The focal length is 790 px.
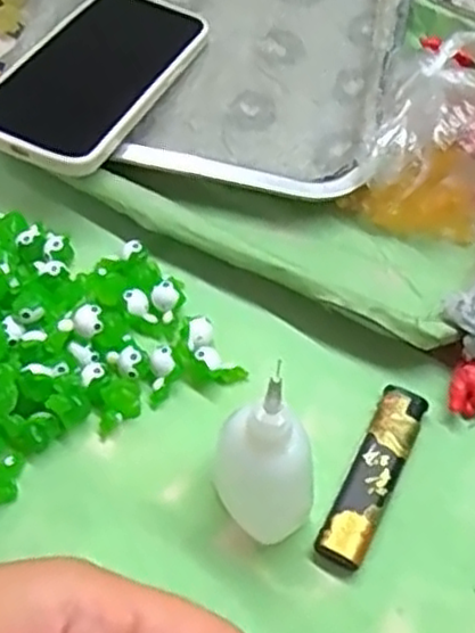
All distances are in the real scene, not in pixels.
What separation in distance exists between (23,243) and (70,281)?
0.03 m

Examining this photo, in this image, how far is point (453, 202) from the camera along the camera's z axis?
396mm

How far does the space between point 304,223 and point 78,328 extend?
133 millimetres

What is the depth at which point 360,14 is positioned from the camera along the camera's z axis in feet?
1.58

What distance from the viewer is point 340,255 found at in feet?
1.29

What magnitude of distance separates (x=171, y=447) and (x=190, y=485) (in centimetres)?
1.9

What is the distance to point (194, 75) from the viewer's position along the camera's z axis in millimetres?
455

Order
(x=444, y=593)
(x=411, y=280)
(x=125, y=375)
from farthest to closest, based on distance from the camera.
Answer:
(x=411, y=280)
(x=125, y=375)
(x=444, y=593)

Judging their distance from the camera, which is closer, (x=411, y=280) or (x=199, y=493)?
(x=199, y=493)

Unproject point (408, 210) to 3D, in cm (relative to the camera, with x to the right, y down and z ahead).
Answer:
(8.9, -5.5, 40.2)

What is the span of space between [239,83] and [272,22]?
58 millimetres

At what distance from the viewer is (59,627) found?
0.586 feet

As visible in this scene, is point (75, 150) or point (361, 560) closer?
point (361, 560)

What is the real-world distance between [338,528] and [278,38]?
302 millimetres

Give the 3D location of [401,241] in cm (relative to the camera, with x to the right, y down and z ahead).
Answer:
(8.5, -3.9, 40.2)

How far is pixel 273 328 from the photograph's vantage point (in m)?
0.37

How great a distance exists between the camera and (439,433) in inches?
13.64

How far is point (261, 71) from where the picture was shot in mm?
460

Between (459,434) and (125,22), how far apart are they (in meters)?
0.30

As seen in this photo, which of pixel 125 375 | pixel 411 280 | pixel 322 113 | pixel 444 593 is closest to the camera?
pixel 444 593

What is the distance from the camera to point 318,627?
307 mm

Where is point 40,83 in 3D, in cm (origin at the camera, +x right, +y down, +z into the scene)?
(-10.5, -12.4, 41.2)

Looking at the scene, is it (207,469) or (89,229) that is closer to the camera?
(207,469)
